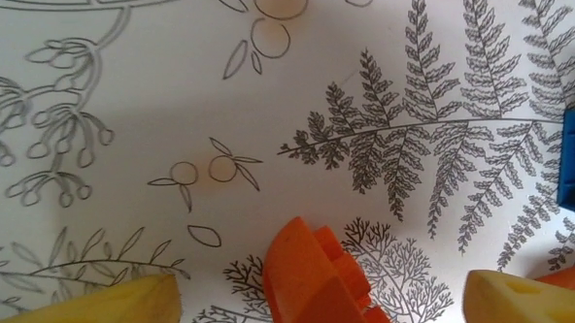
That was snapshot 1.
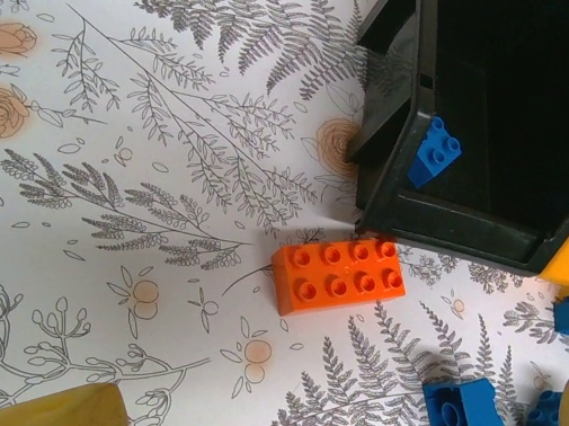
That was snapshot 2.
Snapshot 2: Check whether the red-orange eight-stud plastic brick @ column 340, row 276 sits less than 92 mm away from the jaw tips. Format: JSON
{"result": false}
